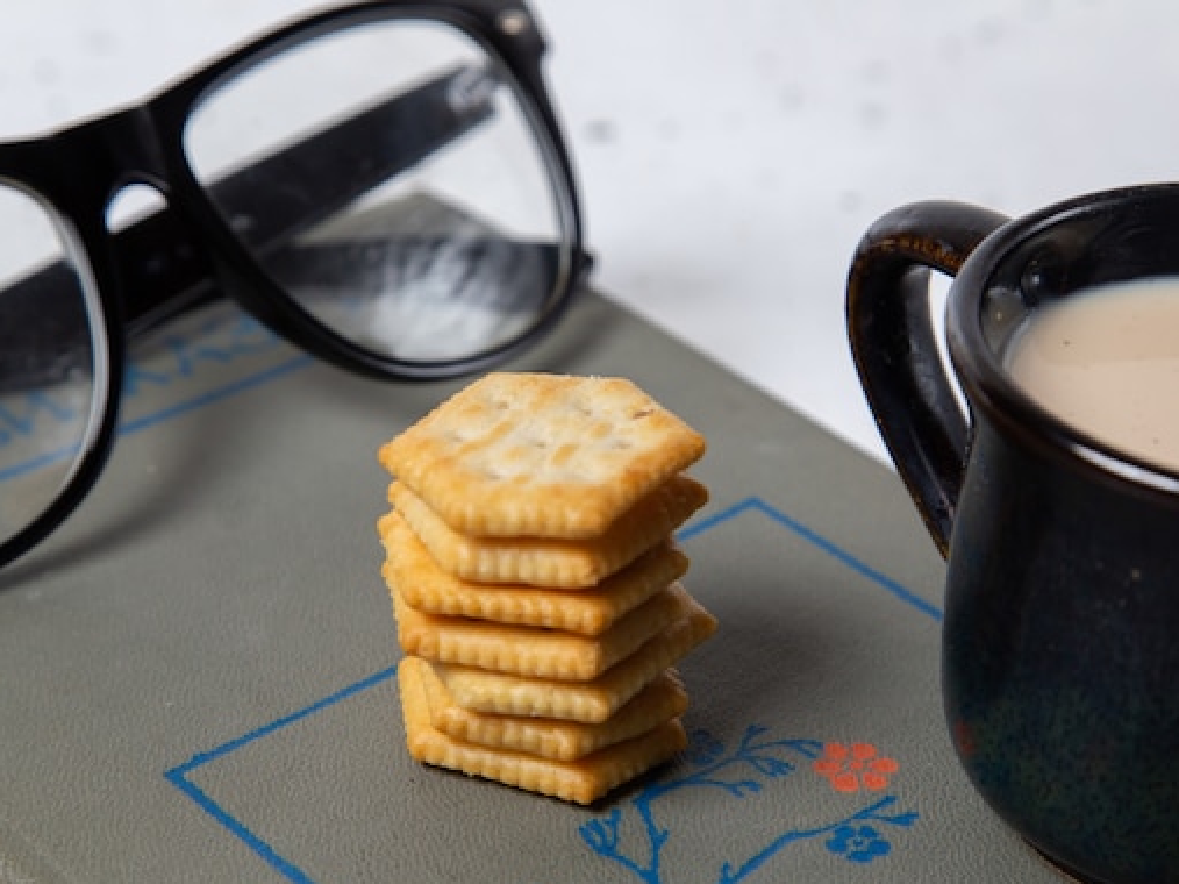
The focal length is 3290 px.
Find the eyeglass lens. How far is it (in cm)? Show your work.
Pixel: (422, 177)
Edges: (236, 75), (547, 303)
Span in pixels = sqrt((547 - 236)^2 + (303 - 75)^2) = 386 px
True span ≈ 5.5 cm
Distance = focal length * true span / span in pixels = 3290 * 5.5 / 386 = 46.9 cm
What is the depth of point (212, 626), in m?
0.386
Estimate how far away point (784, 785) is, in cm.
35.6
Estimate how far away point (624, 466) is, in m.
0.337
